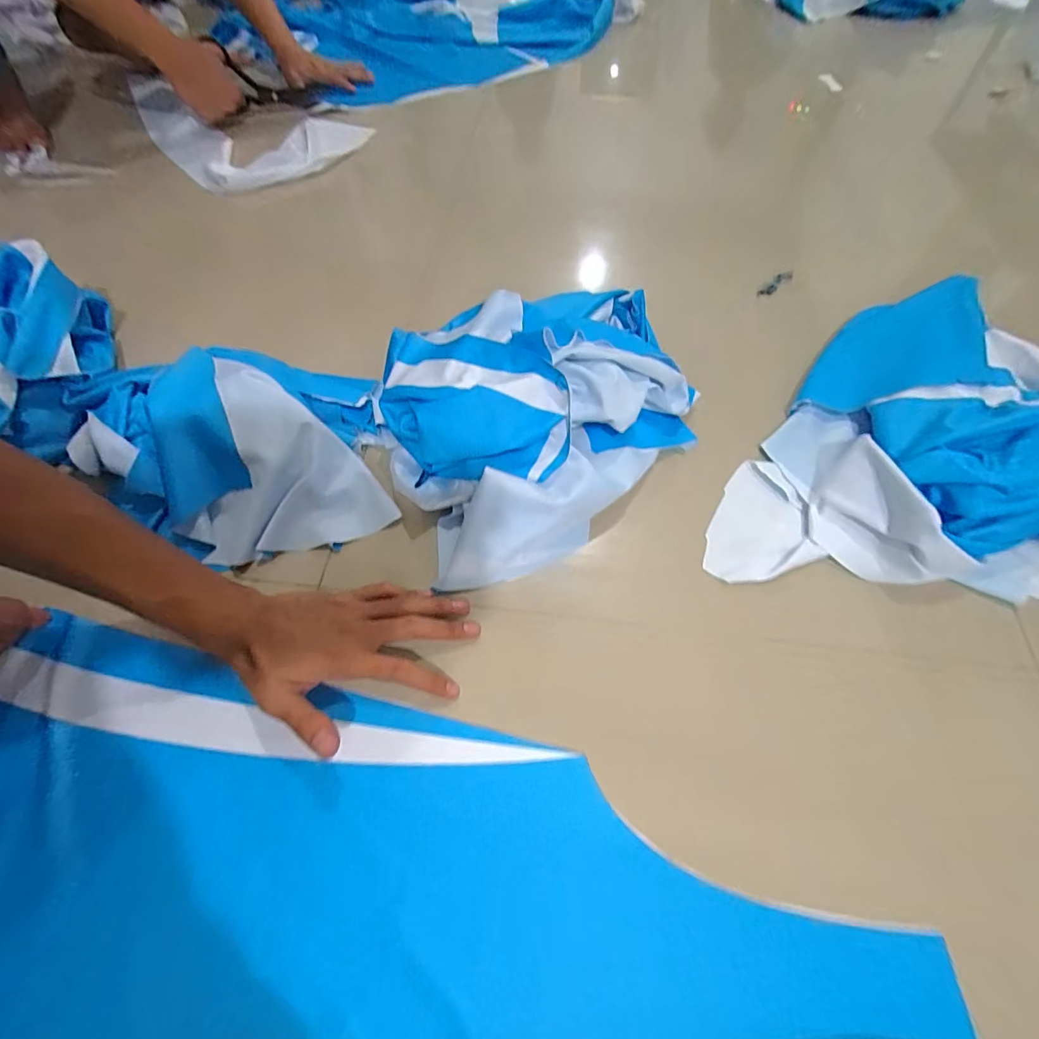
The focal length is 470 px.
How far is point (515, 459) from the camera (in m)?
0.395
